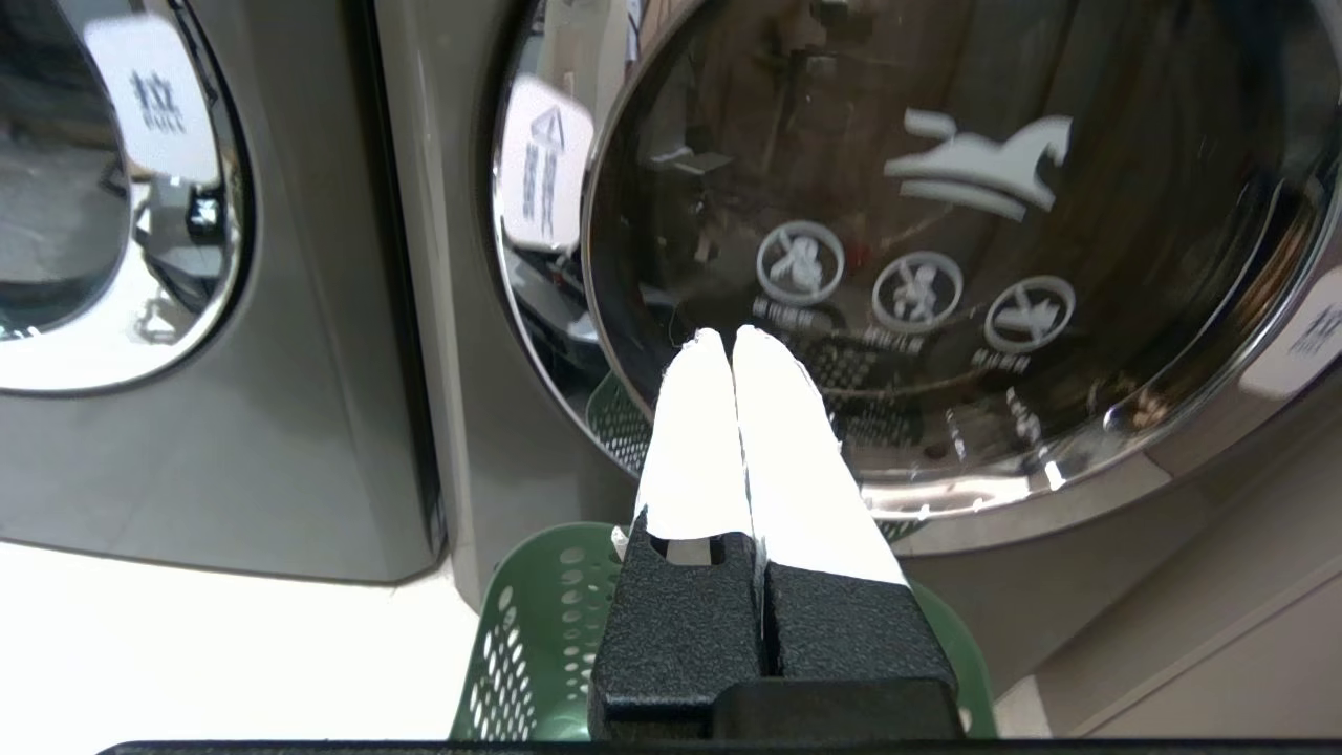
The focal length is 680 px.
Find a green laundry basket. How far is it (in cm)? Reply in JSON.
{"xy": [552, 588], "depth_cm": 59.4}
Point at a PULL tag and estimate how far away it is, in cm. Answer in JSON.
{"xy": [547, 122], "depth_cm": 36.0}
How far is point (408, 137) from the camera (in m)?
0.40
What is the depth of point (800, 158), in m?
0.37
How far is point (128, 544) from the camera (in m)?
0.76
